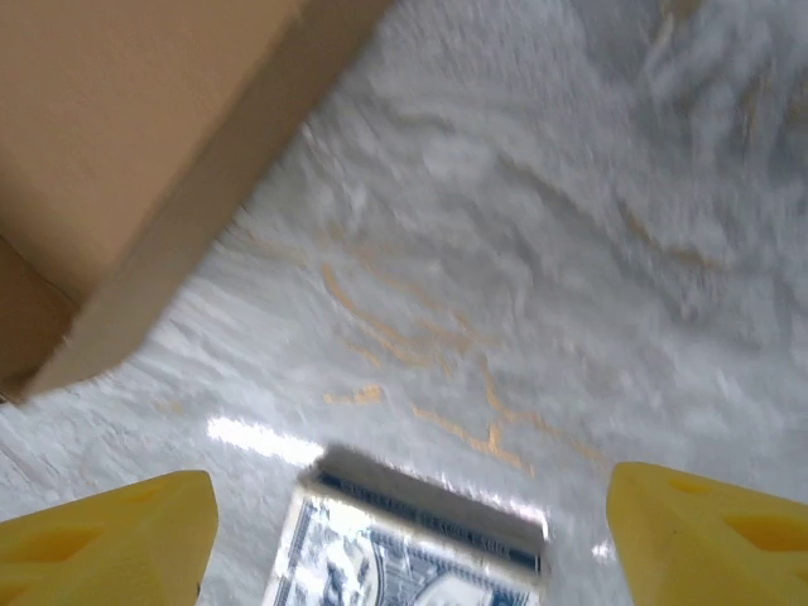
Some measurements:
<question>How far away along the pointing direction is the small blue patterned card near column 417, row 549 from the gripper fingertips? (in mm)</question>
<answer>Approximately 45mm</answer>
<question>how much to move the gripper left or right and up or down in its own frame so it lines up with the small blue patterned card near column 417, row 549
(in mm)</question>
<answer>3mm to the right, 74mm down</answer>
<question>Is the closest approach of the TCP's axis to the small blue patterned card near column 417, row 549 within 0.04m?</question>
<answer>No</answer>
